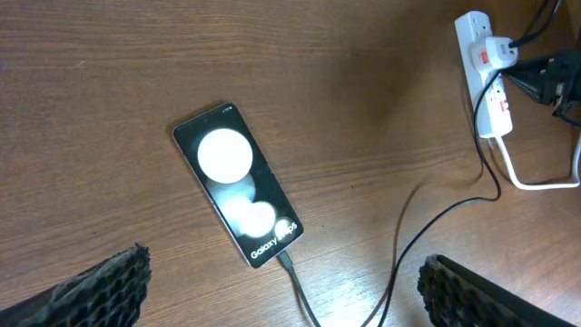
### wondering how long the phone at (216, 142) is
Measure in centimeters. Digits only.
16.6

